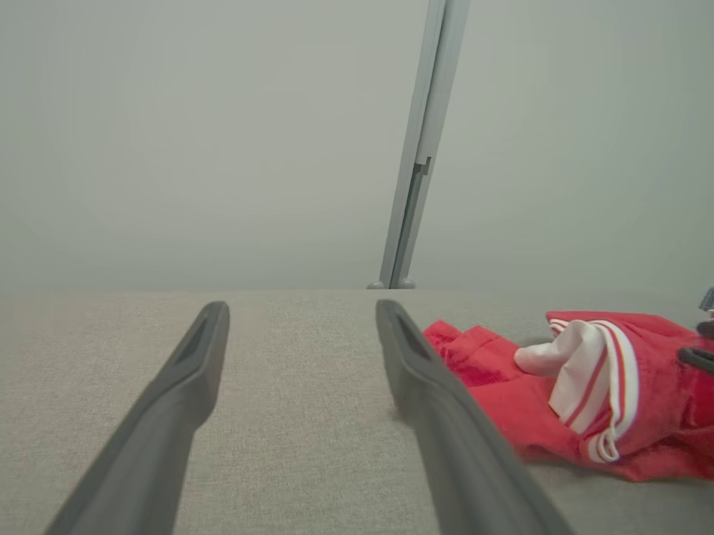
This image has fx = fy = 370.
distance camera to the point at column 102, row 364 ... 28.2 cm
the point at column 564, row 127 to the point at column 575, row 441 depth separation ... 52.0 cm
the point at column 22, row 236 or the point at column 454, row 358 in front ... the point at column 454, row 358
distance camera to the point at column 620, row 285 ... 100.6 cm
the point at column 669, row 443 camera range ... 26.5 cm
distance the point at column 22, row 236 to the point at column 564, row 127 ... 103.0 cm
